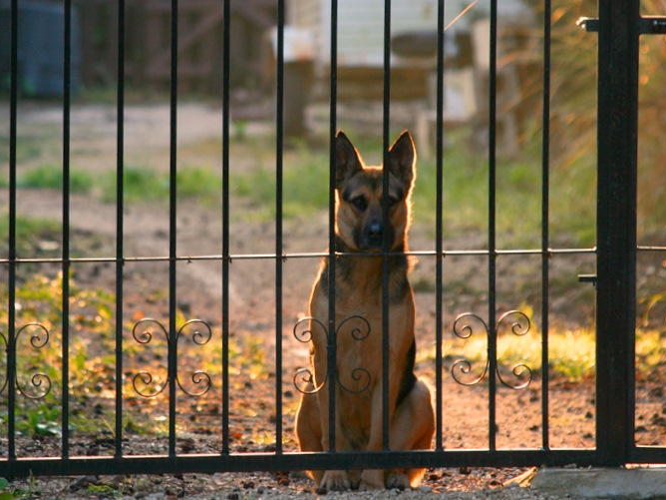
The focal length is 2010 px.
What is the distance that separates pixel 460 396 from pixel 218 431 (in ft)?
8.82

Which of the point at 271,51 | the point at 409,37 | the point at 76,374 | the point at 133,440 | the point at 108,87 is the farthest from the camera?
the point at 108,87

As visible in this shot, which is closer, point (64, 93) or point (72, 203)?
point (64, 93)

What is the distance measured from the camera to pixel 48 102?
51787 millimetres

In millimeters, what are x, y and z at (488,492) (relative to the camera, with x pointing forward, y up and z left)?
(8622, -1038, -664)

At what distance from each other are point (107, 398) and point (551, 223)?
9.71m

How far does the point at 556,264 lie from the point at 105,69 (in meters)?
40.7

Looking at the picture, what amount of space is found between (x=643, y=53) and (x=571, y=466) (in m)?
11.0

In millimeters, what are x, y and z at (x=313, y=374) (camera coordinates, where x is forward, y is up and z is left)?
(9524, -590, 92)

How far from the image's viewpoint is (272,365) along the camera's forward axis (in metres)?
15.3

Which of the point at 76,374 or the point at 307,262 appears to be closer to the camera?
the point at 76,374

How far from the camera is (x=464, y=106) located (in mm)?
38144

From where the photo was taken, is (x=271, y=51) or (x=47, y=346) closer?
(x=47, y=346)

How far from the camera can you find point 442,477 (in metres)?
10.3

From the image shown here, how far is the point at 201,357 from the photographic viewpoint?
50.9ft

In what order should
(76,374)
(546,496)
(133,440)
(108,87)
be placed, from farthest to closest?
(108,87) > (76,374) > (133,440) > (546,496)

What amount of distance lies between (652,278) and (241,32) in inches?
1688

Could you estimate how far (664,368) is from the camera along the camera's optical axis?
45.2ft

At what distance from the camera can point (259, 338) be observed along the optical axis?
655 inches

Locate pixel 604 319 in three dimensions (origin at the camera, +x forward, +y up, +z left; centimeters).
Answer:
(874, -30, -118)

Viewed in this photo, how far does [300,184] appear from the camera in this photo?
29.5 meters

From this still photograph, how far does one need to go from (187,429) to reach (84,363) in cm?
198

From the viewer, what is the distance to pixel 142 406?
1284 cm
